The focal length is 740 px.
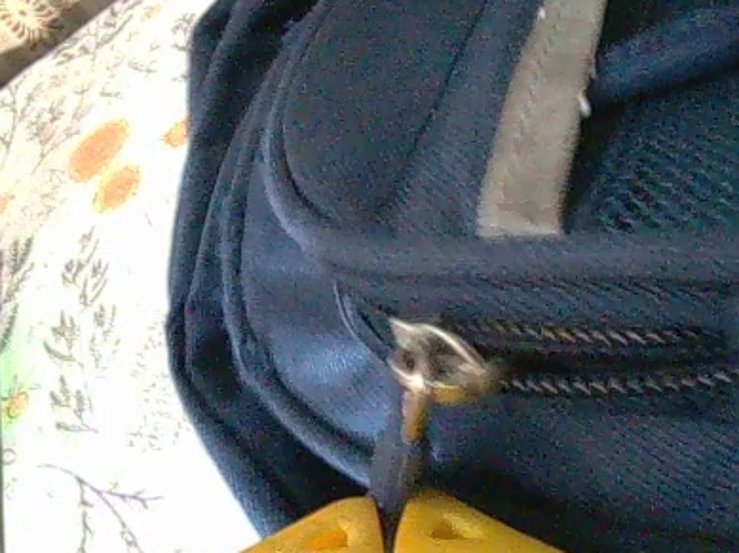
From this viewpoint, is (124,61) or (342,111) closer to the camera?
(342,111)

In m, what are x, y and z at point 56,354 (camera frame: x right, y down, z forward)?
(-0.122, 0.030, 0.290)

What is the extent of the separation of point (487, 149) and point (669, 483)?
0.140 feet

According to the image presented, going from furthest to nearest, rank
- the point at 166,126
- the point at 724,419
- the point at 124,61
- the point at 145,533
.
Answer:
the point at 124,61
the point at 166,126
the point at 145,533
the point at 724,419

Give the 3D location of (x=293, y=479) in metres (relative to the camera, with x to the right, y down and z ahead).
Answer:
(-0.013, 0.034, 0.125)

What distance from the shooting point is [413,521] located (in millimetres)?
82

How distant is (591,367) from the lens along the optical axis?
0.081 m

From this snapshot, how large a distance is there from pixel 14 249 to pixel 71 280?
5.7cm

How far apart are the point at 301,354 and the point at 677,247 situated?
0.059 metres

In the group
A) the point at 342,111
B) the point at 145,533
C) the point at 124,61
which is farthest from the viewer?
the point at 124,61

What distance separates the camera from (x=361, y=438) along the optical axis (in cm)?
10.6

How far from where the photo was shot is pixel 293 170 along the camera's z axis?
3.94 inches

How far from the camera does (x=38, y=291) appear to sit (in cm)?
31.9

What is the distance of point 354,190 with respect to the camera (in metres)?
0.094

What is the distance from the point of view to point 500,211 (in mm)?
80

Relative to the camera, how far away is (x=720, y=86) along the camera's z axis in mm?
81

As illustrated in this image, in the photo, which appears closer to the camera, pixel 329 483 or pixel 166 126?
pixel 329 483

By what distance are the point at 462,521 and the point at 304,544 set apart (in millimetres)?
17

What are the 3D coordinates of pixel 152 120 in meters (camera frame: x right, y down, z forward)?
(-0.104, -0.075, 0.355)

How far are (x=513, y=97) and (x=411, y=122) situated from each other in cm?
1.5

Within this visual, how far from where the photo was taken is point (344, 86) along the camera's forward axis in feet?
0.356

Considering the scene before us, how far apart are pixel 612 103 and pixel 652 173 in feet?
0.040

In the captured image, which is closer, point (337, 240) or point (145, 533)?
point (337, 240)
